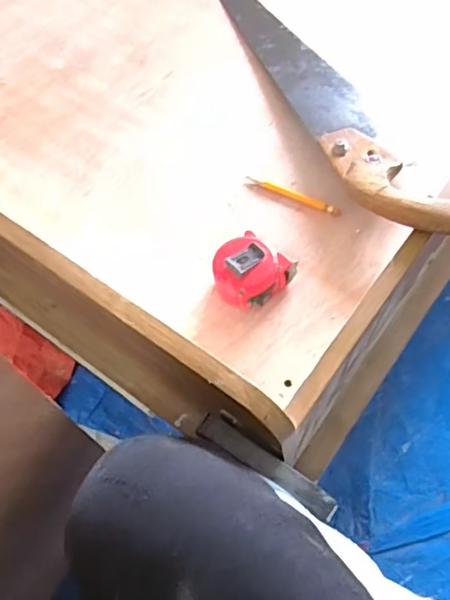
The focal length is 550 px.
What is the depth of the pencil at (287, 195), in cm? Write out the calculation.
Edges: (245, 178), (338, 212)
Real size across the line of sight ≈ 10.3 cm
Apparent size = √((338 - 245)² + (212 - 178)²) = 99 px
Depth = focal length · real size / apparent size = 550 · 10.3 / 99 = 57.2 cm
